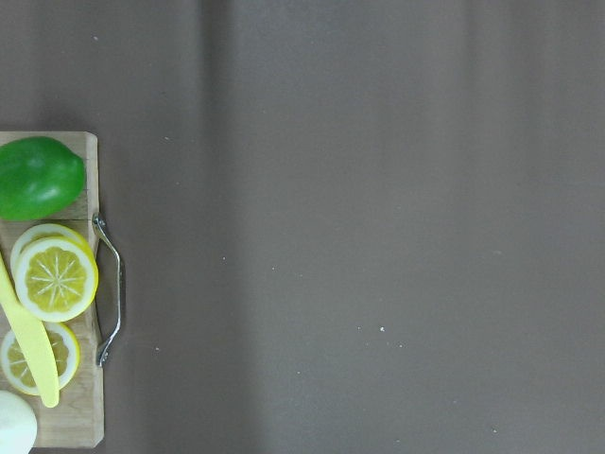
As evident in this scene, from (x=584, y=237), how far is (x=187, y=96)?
0.325 meters

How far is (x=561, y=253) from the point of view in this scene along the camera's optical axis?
34.0cm

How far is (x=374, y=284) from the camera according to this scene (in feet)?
1.118

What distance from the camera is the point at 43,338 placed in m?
0.316

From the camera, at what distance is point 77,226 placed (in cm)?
32.1

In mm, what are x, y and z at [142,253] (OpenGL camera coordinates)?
(-125, -22, -338)

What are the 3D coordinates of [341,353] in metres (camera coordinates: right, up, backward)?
(0.030, -0.100, -0.343)

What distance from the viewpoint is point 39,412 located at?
0.327 meters

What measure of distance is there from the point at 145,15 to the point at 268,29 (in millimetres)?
94

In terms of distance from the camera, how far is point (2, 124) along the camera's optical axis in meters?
0.332

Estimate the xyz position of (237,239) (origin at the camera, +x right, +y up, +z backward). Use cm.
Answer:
(-5.1, -1.1, -33.8)

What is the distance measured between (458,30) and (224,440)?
0.365 meters

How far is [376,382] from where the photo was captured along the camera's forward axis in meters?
0.345

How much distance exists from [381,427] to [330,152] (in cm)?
22.1

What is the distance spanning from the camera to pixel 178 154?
1.097 feet

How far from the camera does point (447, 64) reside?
0.332 metres

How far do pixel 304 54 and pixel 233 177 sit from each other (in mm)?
107

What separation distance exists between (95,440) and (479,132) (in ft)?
1.231
